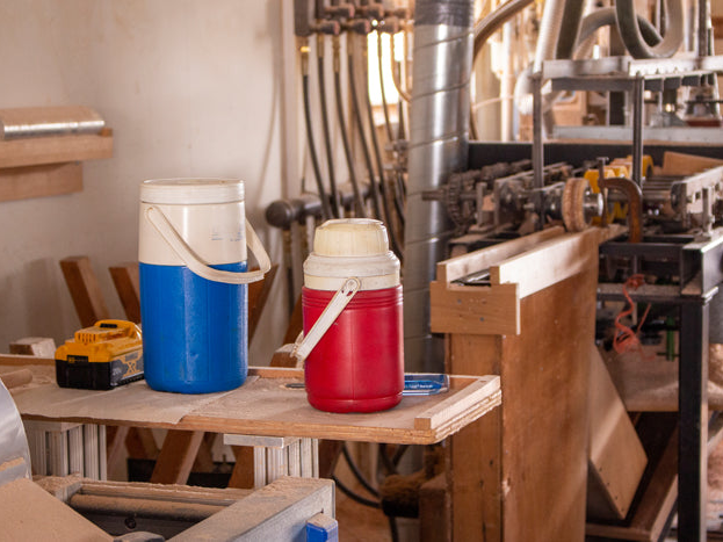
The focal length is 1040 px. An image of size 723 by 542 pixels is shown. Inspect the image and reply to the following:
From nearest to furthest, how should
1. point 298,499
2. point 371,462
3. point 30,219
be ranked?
1. point 298,499
2. point 30,219
3. point 371,462

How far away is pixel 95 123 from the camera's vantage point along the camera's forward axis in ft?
8.29

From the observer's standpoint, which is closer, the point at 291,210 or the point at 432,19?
the point at 432,19

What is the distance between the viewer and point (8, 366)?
146cm

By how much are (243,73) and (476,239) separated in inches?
49.5

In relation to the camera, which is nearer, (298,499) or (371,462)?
(298,499)

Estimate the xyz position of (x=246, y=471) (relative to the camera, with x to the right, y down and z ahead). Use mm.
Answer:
(-204, 356, 1840)

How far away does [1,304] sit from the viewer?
2.41 metres

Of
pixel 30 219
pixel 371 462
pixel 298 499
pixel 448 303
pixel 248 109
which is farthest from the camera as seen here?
pixel 371 462

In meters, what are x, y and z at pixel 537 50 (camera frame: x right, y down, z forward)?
(0.58, -0.72, 3.39)

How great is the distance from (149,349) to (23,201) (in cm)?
129

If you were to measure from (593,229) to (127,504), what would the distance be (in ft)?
5.52

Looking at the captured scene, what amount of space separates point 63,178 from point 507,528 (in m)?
1.35

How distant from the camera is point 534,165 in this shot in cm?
269

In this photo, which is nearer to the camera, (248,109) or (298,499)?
(298,499)

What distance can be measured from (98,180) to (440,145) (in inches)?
40.5

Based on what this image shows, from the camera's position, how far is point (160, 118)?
303 centimetres

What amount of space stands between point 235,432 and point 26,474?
225 mm

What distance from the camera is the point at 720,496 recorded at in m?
3.74

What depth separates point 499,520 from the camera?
6.75 ft

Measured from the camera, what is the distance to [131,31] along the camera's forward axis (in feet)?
9.43

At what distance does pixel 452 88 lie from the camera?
310 centimetres

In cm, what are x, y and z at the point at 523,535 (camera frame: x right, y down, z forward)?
(34, 55, 216)
